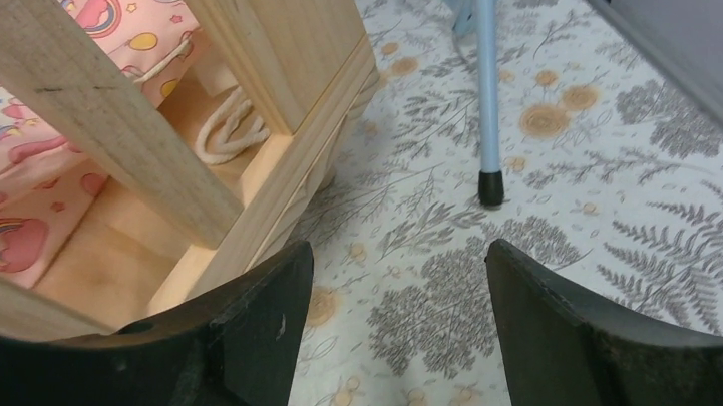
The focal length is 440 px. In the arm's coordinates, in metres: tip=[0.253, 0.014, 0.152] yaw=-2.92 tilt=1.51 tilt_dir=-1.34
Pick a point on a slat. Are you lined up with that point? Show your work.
Slat: pixel (35, 50)
Where the gripper would land if lowered vertically: (452, 366)
Offset right in the picture ≈ -0.091 m
Offset up in the picture ≈ 0.035 m
Picture right, in the arm's axes = (cos(yaw), sin(yaw)) = (cos(-2.92), sin(-2.92)) = (-0.976, -0.220)
Picture up, in the arm's axes = (-sin(yaw), cos(yaw)) = (0.220, -0.976)
Move = offset right · picture right + offset up · picture up = -0.091 · (-0.976, -0.220) + 0.035 · (0.220, -0.976) = (0.097, -0.014) m
Target = tip + move = (0.253, 0.014) + (0.097, -0.014) = (0.350, 0.000) m
Distance to move = √(0.097² + (-0.014)²) = 0.098 m
Lined up (within 0.02 m)? 0.098 ≥ 0.02, so no
